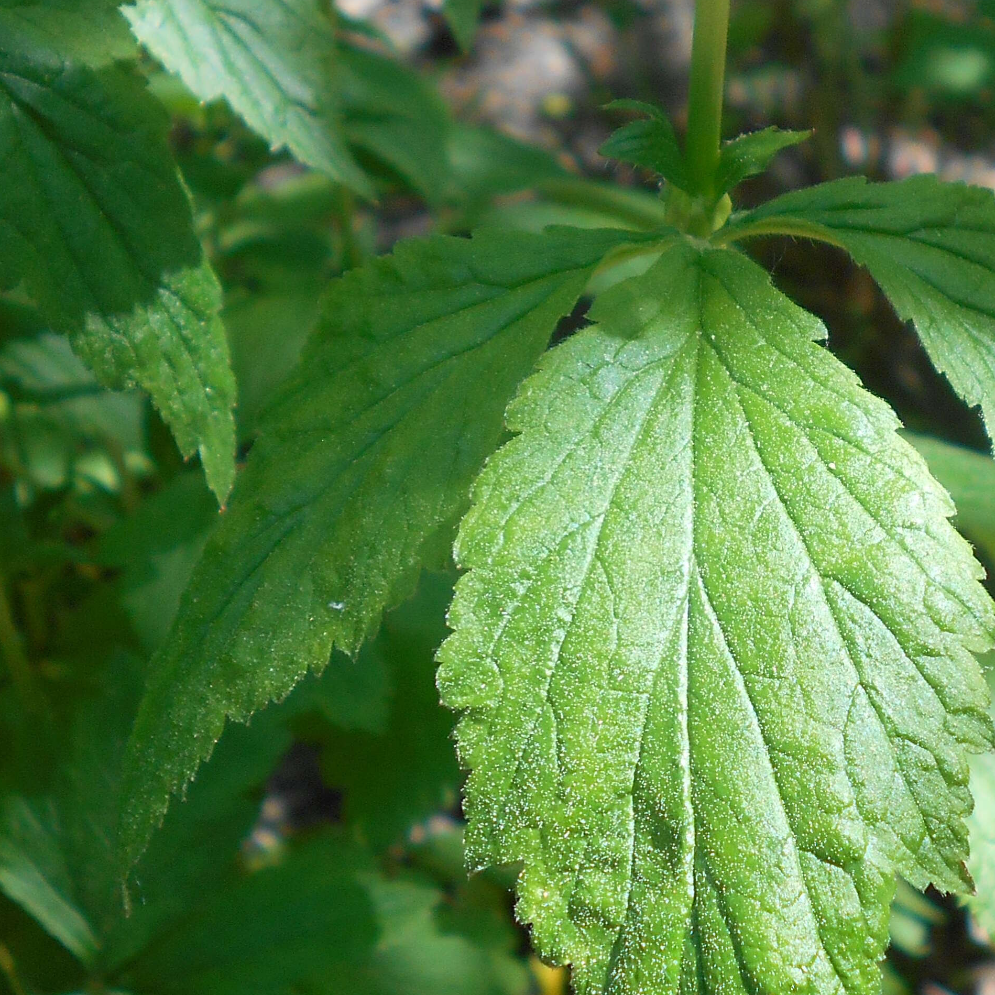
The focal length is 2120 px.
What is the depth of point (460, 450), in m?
0.188
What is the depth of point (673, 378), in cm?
18.5
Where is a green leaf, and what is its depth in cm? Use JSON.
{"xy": [720, 713], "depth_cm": 17.4}
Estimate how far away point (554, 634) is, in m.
0.175
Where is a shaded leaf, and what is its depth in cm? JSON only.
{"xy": [348, 482], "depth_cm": 18.7}
